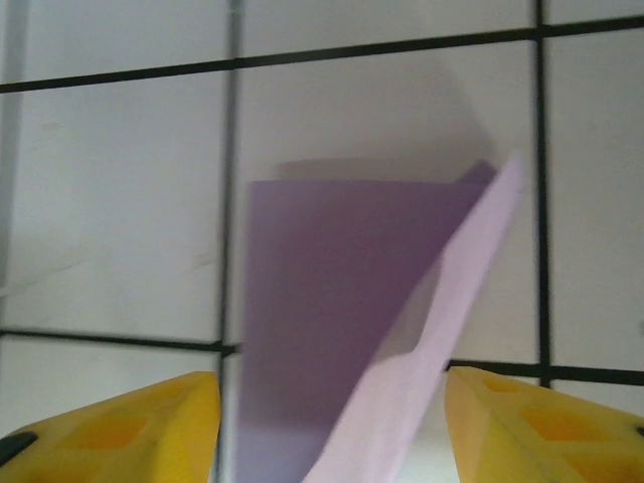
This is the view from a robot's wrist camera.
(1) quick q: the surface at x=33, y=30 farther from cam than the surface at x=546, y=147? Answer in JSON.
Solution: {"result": true}
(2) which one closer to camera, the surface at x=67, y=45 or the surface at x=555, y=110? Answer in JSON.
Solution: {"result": "surface at x=555, y=110"}
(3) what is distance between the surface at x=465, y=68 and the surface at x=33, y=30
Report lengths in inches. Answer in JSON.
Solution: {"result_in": 6.8}
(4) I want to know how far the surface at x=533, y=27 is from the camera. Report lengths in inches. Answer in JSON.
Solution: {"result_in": 4.7}
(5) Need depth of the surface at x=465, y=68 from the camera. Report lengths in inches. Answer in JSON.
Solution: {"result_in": 4.8}
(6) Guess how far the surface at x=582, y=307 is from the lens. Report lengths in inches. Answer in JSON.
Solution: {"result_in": 4.4}
